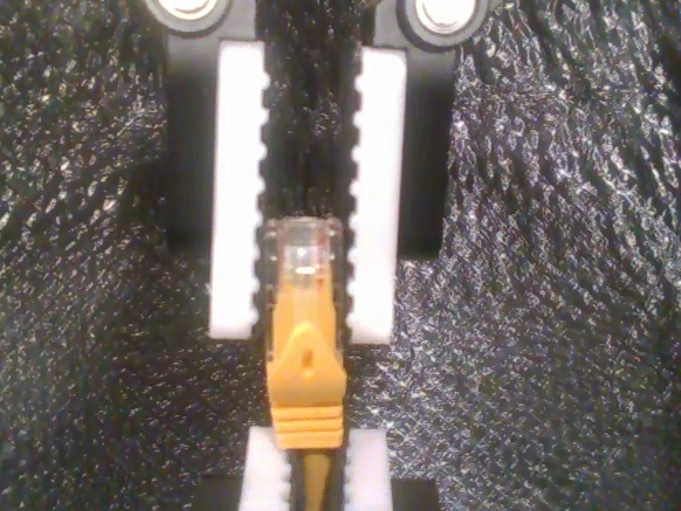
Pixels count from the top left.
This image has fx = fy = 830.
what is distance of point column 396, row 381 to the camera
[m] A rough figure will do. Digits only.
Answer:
0.38
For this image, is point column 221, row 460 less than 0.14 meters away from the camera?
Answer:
No.
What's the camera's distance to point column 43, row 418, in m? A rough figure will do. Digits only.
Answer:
0.37
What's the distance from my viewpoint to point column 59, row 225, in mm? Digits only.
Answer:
377
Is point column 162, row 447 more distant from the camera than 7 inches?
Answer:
Yes.
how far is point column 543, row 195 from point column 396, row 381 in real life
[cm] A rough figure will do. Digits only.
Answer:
11
